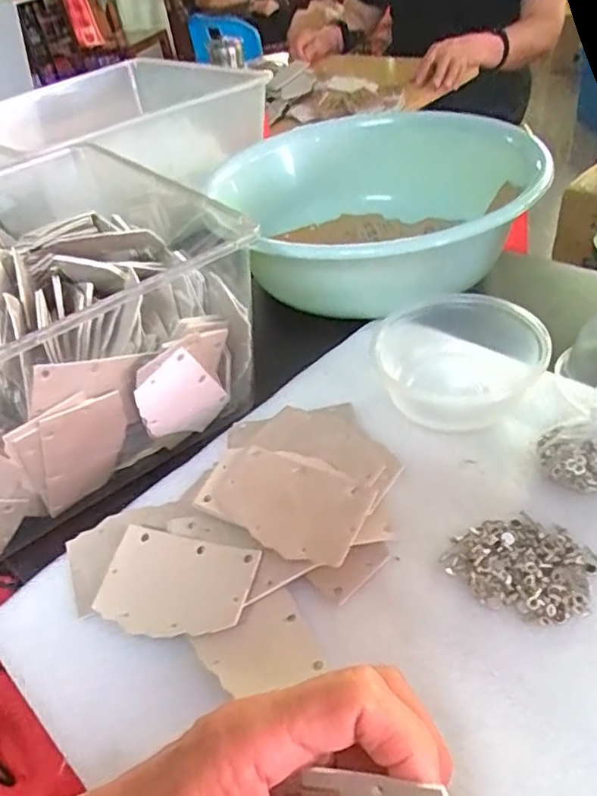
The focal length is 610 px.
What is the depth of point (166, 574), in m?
0.328
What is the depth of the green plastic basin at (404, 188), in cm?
55.7
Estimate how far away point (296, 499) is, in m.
0.343
